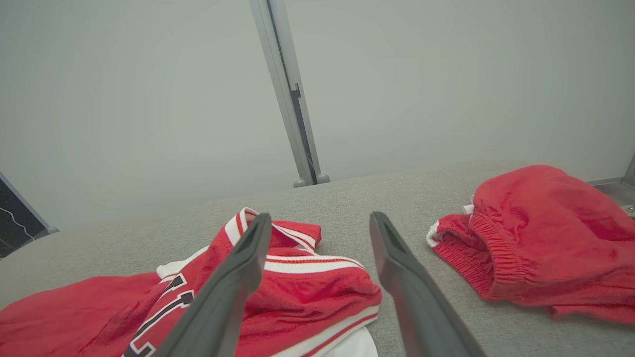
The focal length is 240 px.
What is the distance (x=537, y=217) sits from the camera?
19.6cm

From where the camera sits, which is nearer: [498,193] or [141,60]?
[498,193]

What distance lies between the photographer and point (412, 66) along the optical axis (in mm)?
586

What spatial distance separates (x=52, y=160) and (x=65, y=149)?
0.230ft

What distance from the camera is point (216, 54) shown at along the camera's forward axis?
1.907 ft

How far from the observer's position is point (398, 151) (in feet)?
2.30

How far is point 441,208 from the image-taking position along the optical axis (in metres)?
0.30

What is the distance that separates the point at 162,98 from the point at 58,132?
0.36 metres

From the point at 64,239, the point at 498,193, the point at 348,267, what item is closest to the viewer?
the point at 348,267

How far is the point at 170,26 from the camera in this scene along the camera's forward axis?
0.55 m

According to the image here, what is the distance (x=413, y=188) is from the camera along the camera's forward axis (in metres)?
0.36

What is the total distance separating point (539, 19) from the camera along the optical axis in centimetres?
51.8

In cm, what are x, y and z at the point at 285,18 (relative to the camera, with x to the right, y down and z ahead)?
(-7.1, -40.7, 54.6)

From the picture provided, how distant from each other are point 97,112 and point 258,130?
0.45m

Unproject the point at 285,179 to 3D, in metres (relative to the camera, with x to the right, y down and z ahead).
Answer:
(-0.094, -0.058, 0.753)

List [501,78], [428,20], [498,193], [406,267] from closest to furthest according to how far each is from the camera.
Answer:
[406,267], [498,193], [428,20], [501,78]

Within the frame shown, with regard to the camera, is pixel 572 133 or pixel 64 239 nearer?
pixel 64 239

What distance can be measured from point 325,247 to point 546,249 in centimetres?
19.3

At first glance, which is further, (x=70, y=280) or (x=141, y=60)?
(x=141, y=60)

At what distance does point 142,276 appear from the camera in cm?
25.6

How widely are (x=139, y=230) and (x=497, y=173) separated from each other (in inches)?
23.19

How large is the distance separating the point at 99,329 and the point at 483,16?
0.82m

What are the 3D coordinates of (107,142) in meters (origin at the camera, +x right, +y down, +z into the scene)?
(-0.610, -0.164, 0.700)
